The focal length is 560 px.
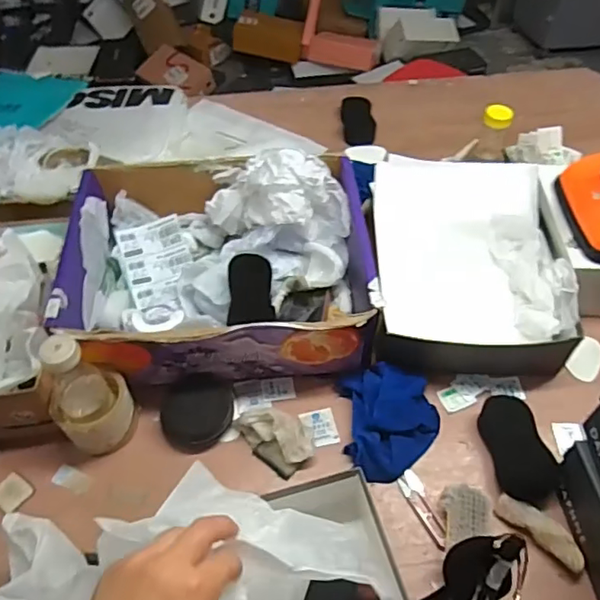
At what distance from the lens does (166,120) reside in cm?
111.1

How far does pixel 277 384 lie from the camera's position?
772 mm

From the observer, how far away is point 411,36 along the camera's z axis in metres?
2.322

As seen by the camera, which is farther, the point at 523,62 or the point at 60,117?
the point at 523,62

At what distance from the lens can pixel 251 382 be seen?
77.3 centimetres

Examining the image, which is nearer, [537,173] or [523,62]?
[537,173]

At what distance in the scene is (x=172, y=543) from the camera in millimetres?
350

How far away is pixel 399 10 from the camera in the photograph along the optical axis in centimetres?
243.7

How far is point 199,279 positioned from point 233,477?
271mm

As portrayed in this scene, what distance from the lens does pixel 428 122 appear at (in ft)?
3.839

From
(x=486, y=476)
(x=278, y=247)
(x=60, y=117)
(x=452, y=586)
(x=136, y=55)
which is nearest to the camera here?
(x=452, y=586)

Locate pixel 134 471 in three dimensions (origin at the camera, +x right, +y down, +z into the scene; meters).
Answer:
(-0.209, 0.216, 0.701)

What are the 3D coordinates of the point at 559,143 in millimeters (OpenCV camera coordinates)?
(453, -273, 975)

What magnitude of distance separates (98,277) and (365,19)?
2252 millimetres

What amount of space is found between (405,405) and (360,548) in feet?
0.903

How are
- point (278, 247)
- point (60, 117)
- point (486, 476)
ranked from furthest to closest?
point (60, 117) > point (278, 247) > point (486, 476)

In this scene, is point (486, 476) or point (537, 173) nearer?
point (486, 476)

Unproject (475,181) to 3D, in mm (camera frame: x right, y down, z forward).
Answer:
(272, -183, 866)

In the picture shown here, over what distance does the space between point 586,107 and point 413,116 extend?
0.335 meters

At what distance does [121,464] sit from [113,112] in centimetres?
74.0

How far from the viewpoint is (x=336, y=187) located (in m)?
0.813

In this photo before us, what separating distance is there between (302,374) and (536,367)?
12.65 inches

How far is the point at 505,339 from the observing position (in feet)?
2.525
